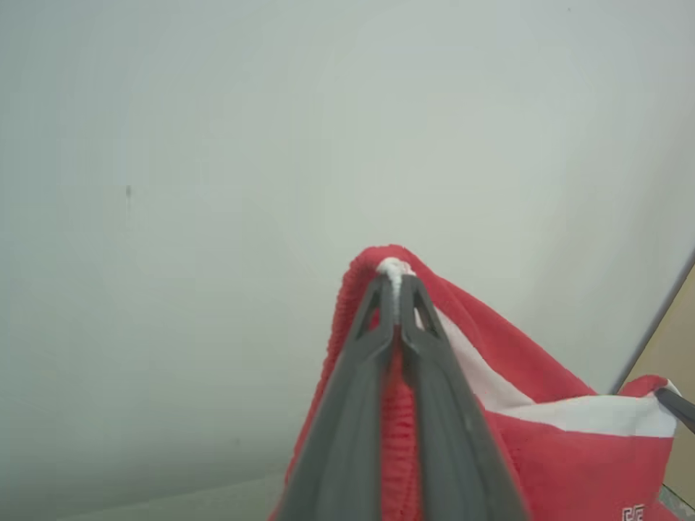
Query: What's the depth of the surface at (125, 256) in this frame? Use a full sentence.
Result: From the lens, the surface at (125, 256) is about 36.6 centimetres away.
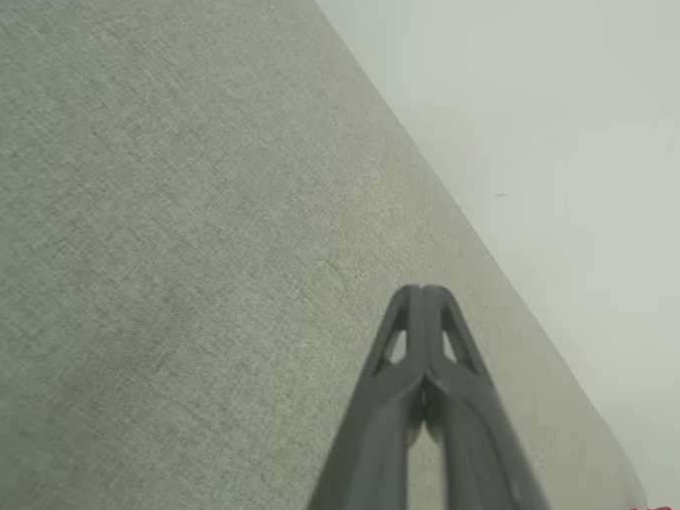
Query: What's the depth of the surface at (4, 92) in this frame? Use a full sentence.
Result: From the lens, the surface at (4, 92) is about 16.5 centimetres away.
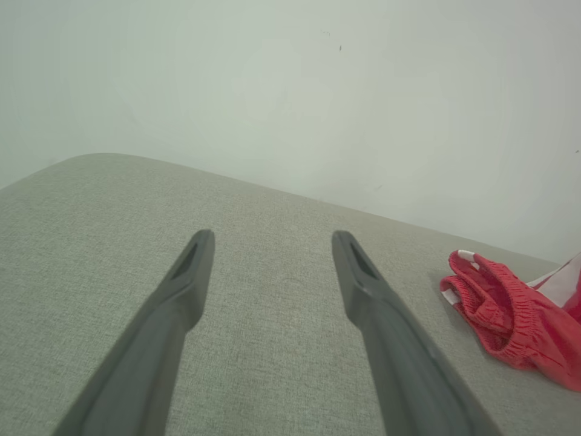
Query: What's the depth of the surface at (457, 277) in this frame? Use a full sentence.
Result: From the lens, the surface at (457, 277) is about 32.3 centimetres away.
